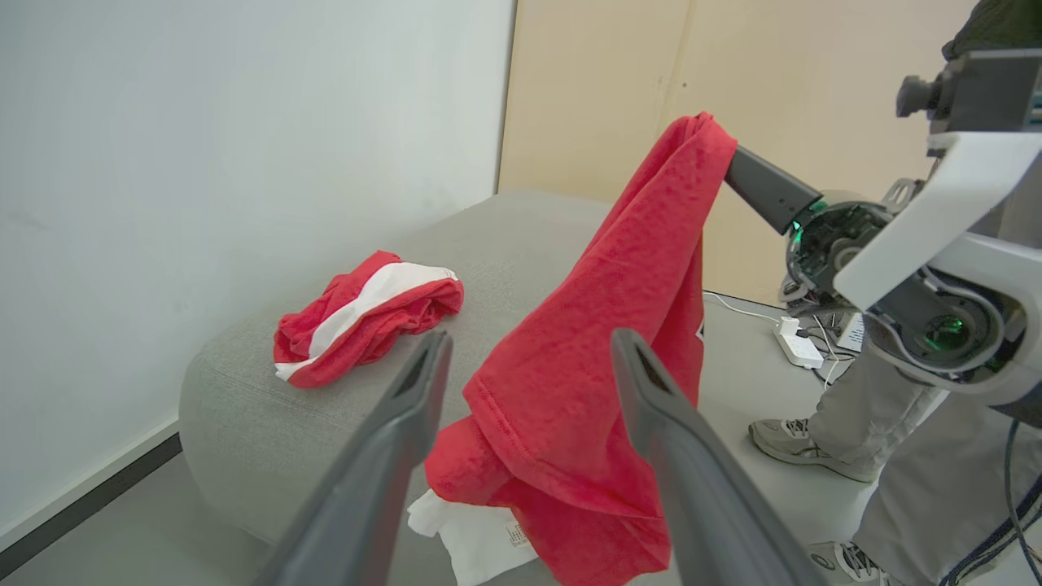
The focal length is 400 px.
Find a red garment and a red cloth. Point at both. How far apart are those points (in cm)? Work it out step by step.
Red garment: pixel (388, 299), depth ~ 40.8 cm
Red cloth: pixel (537, 456), depth ~ 21.7 cm
Gap across the image ~ 17.3 cm
Depth gap = 40.8 - 21.7 = 19.1 cm
Distance = sqrt(gap across the image**2 + depth gap**2) = sqrt(17.3**2 + 19.1**2) = 25.8 cm
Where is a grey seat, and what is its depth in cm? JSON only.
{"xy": [265, 430], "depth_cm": 40.6}
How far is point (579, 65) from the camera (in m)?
1.236
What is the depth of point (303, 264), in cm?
85.4
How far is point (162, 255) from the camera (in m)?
0.581
